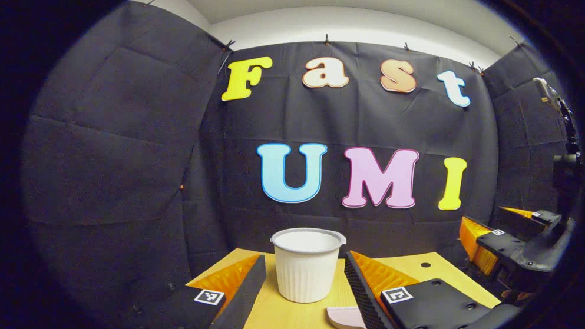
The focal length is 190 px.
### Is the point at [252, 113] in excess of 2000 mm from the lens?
No.

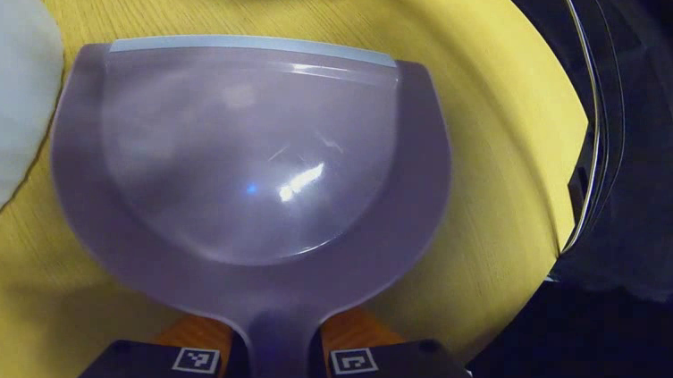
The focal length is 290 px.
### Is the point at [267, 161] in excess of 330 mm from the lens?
No.

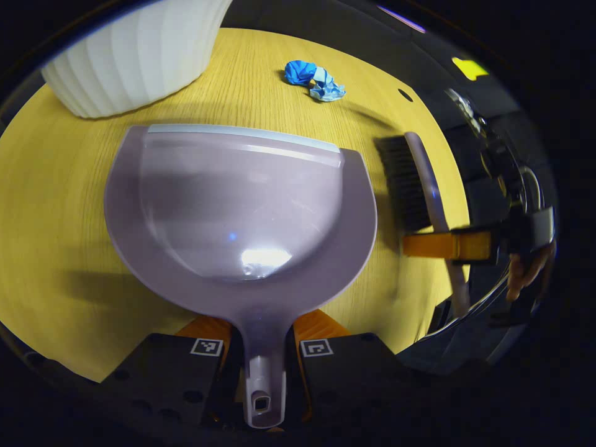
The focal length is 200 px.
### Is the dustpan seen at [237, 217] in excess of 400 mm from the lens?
No.

